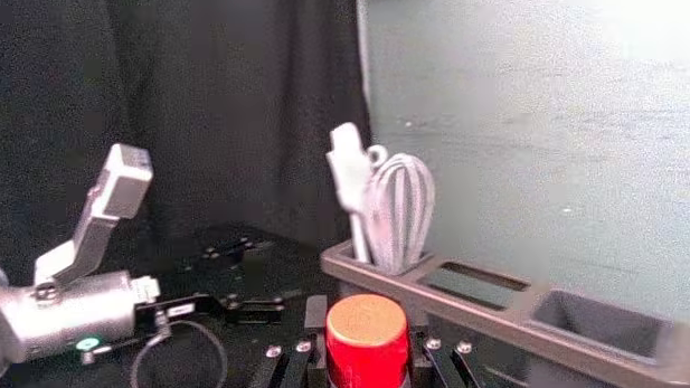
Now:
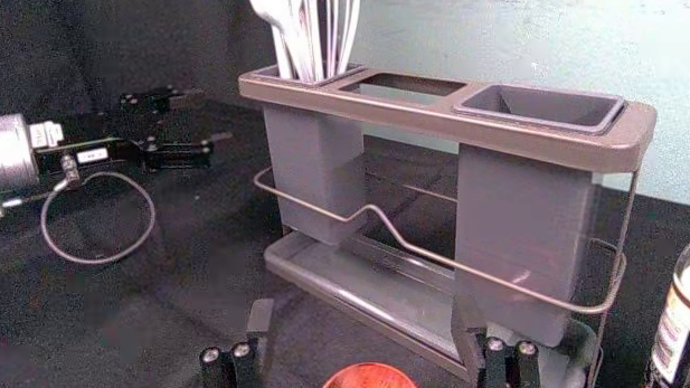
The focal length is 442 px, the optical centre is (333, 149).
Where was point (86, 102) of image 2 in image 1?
[145, 228]
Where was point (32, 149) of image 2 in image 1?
[134, 305]
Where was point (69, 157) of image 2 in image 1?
[162, 312]
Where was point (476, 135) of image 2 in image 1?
[549, 350]
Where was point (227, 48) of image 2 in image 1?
[275, 179]
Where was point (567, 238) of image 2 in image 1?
out of view
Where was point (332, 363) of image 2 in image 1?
out of view
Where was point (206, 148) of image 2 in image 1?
[279, 305]
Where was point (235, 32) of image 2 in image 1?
[283, 165]
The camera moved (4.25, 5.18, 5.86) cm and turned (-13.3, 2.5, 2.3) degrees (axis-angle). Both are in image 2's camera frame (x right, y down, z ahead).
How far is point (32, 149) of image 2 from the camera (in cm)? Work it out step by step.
Match in image 1: (134, 305)
Lens distortion: small
Corrected for the turn = (134, 305) rotated by (13.3, -2.5, -2.3) degrees = (126, 206)
Parallax in x = 126 - 32 = 94 px
Pixels from centre = 126 - 333 = -207 px
Depth = (focal length · move right - pixels from centre · move ahead) / parallax = (442 · 4.25 - (-207) · 5.86) / 94 = (1878.5 - (-1213.02)) / 94 = 3091.52 / 94 = 32.9 cm
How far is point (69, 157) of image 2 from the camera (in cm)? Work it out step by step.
Match in image 1: (162, 312)
Lens distortion: small
Corrected for the turn = (162, 312) rotated by (13.3, -2.5, -2.3) degrees = (154, 211)
Parallax in x = 154 - 69 = 85 px
Pixels from centre = 154 - 333 = -179 px
Depth = (focal length · move right - pixels from centre · move ahead) / parallax = (442 · 4.25 - (-179) · 5.86) / 85 = (1878.5 - (-1048.94)) / 85 = 2927.44 / 85 = 34.4 cm
